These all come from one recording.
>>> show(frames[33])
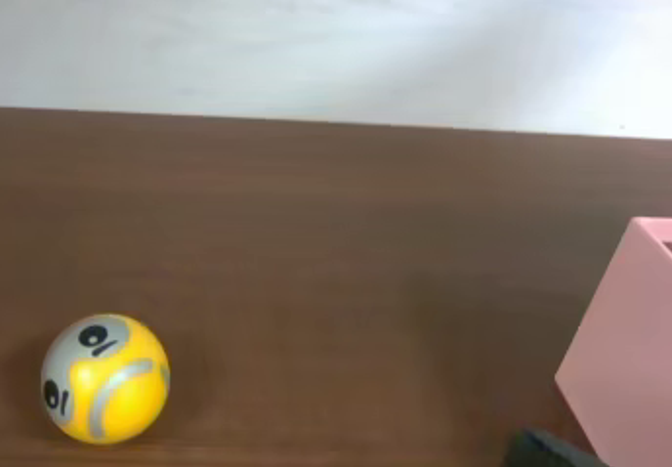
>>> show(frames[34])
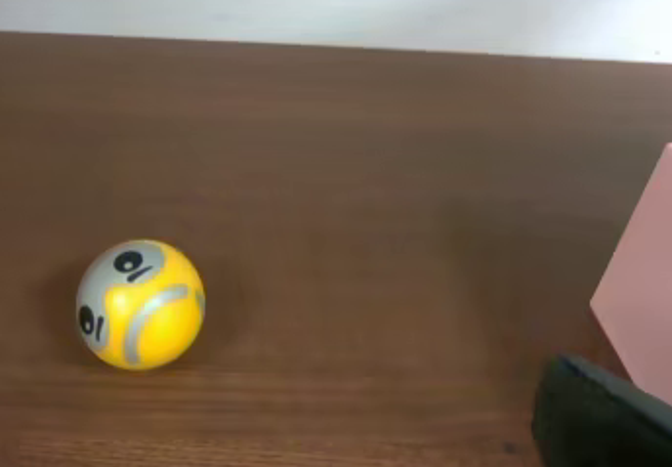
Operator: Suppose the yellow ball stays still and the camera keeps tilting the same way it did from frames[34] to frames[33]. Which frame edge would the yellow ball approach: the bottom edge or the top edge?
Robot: the bottom edge
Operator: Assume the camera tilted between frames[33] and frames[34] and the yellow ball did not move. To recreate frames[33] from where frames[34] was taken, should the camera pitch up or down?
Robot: up
